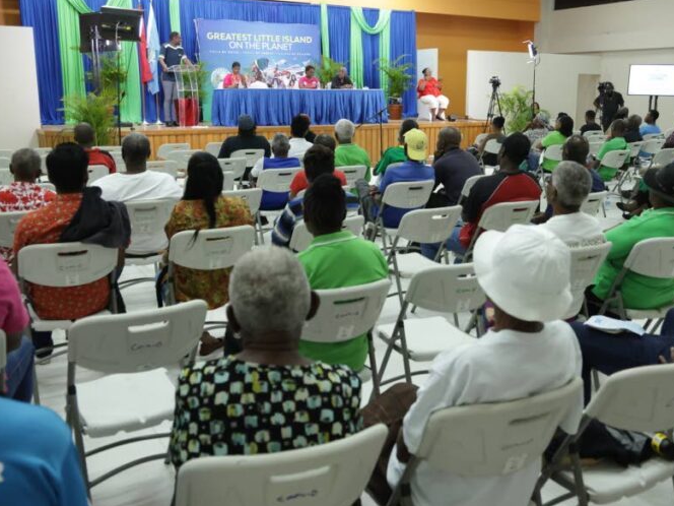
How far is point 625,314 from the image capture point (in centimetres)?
330

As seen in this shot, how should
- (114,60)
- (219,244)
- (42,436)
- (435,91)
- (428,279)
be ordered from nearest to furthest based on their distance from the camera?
(42,436), (428,279), (219,244), (114,60), (435,91)

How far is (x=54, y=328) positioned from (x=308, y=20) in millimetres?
12958

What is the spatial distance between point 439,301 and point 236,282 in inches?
57.2

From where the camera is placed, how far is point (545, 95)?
16.3 meters

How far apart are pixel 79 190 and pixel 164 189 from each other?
41.6 inches

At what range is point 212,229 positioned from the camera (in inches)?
136

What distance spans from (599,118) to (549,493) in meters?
14.4

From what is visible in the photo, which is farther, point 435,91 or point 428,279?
point 435,91

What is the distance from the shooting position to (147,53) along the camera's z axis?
1300 cm

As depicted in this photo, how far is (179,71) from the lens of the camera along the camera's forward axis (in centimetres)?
1245

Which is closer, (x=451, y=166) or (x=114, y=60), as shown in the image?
(x=451, y=166)

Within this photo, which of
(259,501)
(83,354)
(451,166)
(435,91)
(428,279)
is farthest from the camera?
(435,91)

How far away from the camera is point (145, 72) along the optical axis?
1298cm

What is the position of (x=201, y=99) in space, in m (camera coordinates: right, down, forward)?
(-2.72, -3.10, 13.21)

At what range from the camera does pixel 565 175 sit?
10.3 ft

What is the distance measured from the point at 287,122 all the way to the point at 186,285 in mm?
9082

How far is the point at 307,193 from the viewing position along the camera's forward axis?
104 inches

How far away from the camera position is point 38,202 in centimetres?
413

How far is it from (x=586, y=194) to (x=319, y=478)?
7.58 feet

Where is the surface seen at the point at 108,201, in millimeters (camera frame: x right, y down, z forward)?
(-1140, -259, 3326)

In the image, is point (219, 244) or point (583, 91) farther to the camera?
point (583, 91)

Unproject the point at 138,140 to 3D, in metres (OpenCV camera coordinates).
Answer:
(-1.29, -0.73, 4.30)
